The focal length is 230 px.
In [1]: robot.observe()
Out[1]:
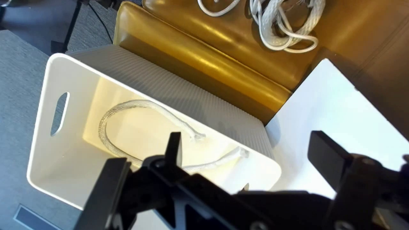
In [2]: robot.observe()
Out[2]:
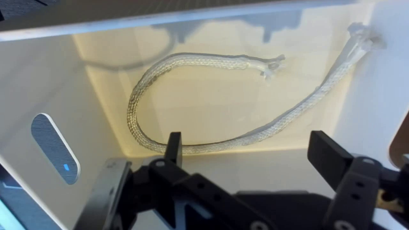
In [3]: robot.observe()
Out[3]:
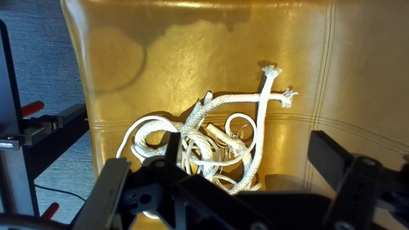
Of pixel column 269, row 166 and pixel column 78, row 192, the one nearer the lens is pixel column 269, row 166.
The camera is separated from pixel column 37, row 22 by 39.9 inches.
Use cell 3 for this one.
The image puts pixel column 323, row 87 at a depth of 15.4 inches.
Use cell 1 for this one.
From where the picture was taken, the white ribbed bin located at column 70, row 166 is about 20.3 inches away.
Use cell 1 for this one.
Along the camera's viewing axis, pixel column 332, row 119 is 13.6 inches out.
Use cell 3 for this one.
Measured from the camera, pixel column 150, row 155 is 16.0 inches away.
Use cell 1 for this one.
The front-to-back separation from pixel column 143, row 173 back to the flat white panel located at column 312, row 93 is 11.0 inches.
